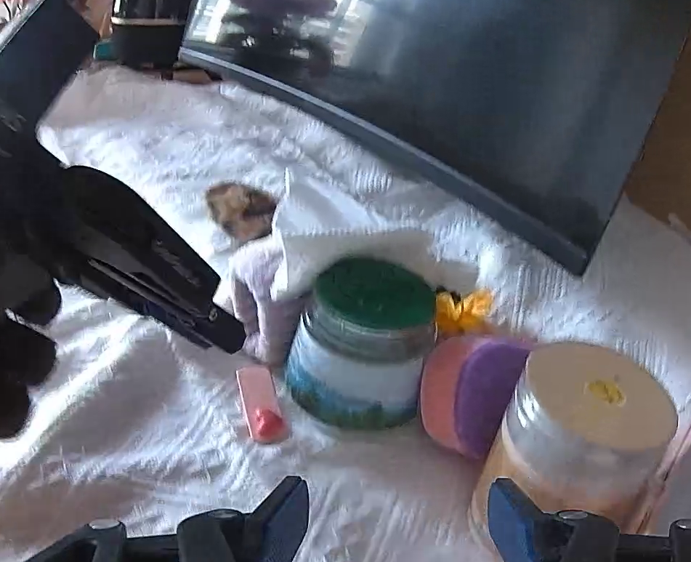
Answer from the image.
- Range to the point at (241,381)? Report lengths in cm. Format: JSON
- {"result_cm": 30.9}
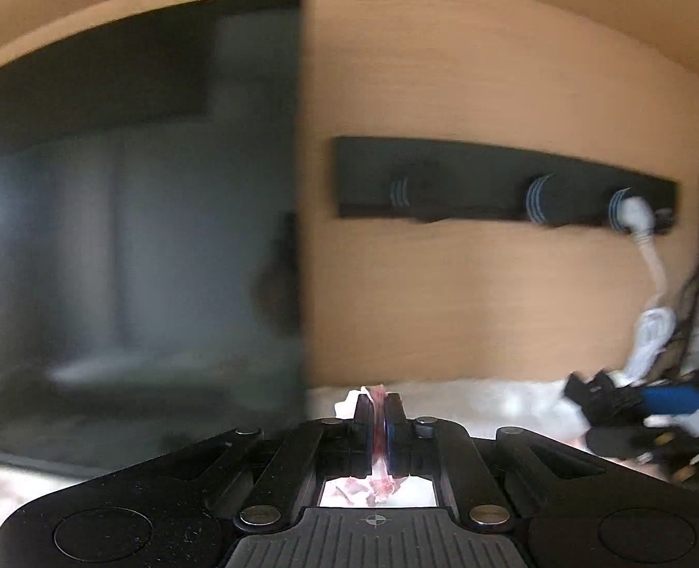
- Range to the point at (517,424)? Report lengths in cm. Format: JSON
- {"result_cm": 42.2}
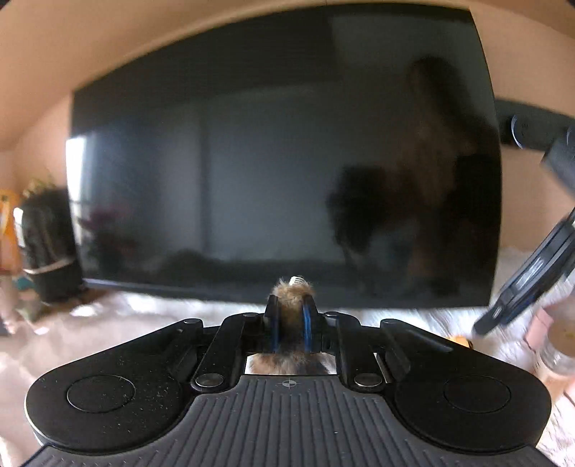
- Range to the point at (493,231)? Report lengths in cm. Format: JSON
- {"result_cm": 26.4}
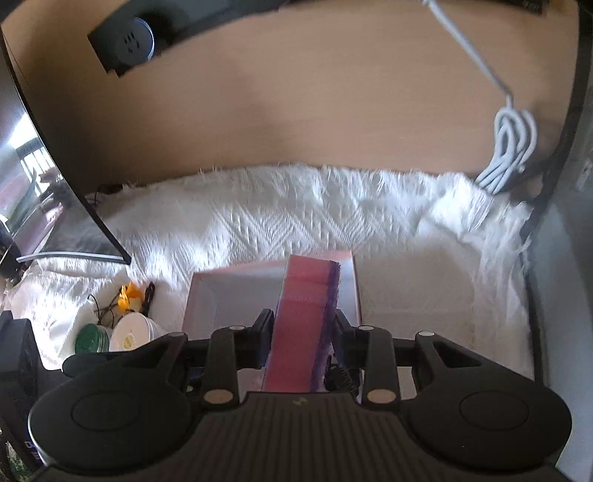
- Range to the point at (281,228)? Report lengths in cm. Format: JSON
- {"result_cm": 35.5}
